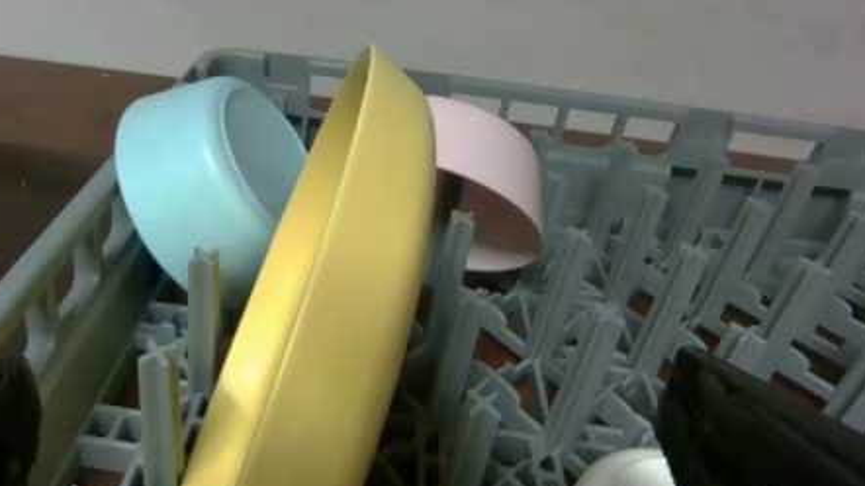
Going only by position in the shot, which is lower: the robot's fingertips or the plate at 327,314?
the robot's fingertips
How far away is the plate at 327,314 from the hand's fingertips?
roughly 2.1 cm
